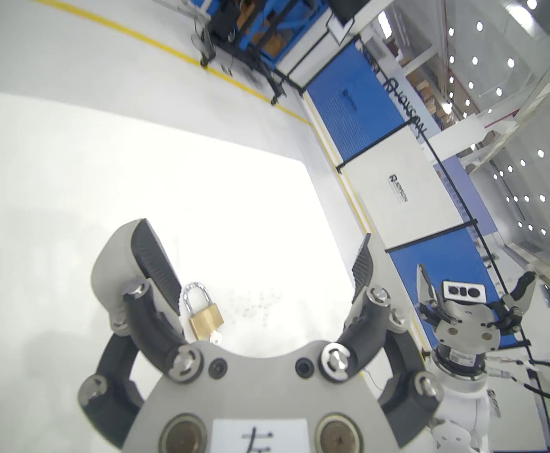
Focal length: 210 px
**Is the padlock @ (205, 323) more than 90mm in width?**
no

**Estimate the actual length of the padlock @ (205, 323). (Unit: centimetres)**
roughly 7.9cm

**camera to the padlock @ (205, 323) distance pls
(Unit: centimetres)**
roughly 28.6cm

